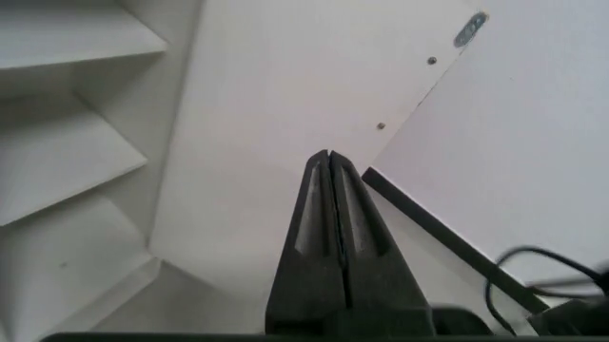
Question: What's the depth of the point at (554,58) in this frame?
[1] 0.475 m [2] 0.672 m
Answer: 1

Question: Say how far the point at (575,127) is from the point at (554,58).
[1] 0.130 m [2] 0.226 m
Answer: 1

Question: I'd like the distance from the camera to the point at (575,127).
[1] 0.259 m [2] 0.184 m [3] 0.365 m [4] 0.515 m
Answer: 4

